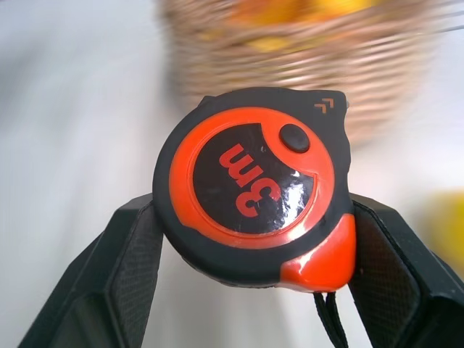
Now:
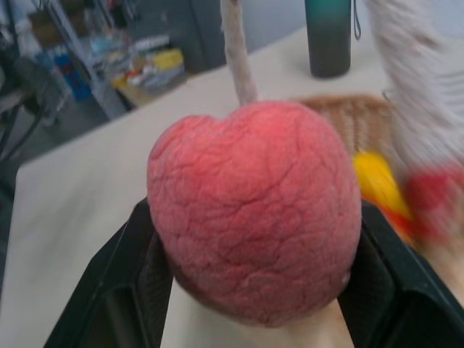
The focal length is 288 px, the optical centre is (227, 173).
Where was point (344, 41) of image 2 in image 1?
out of view
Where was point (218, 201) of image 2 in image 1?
out of view
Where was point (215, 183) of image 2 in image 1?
out of view
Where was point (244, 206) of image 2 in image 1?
out of view
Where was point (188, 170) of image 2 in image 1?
out of view
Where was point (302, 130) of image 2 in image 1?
out of view
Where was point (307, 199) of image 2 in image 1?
out of view
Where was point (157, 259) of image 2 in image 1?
on the gripper
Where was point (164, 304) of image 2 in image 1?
on the gripper
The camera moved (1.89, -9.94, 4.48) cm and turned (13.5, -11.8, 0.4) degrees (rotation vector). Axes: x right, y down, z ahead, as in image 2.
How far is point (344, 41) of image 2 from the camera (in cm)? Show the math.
Match in image 1: out of view, so can't triangulate
Estimated depth: about 47.7 cm
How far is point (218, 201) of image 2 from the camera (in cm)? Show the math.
Match in image 1: out of view, so can't triangulate
Estimated depth: about 5.7 cm
